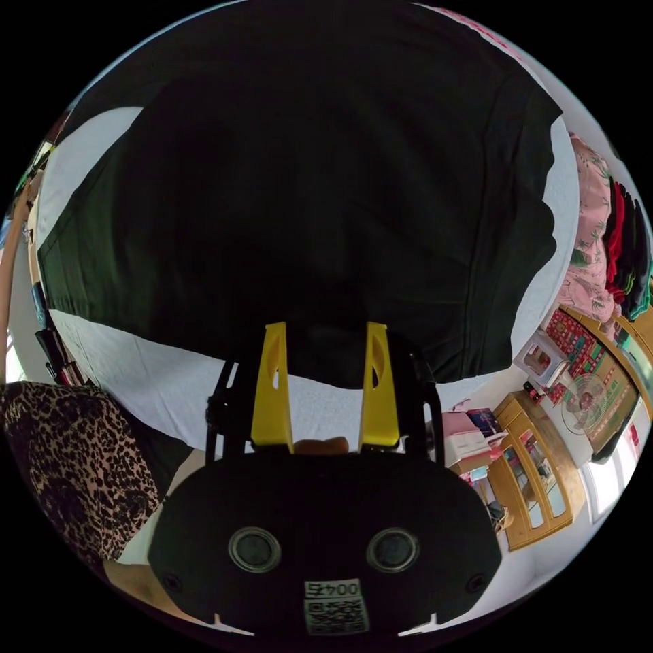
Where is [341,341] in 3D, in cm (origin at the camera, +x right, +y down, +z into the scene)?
(1.4, 0.8, 16.8)

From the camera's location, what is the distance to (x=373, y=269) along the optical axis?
142mm

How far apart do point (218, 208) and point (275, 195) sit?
49 millimetres

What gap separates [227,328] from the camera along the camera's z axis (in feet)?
0.537

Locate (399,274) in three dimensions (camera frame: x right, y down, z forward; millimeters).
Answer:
(60, -47, 143)

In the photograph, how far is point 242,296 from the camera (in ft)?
0.497

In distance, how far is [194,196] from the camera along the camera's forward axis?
0.370 feet

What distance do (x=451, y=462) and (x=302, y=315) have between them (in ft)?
6.422

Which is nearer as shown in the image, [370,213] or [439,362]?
[370,213]

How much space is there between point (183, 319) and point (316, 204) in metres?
0.163

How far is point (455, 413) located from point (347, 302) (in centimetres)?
220.6

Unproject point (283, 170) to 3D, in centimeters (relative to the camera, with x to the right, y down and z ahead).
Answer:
(-3.1, -12.0, 10.9)

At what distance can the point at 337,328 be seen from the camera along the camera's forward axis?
164 millimetres

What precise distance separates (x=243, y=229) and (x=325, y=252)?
68 millimetres

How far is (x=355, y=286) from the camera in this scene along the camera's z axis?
0.489ft

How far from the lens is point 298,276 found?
14.5cm

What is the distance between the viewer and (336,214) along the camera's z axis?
124mm

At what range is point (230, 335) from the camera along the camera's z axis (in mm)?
166

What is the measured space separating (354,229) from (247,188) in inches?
3.53

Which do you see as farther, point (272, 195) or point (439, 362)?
point (439, 362)
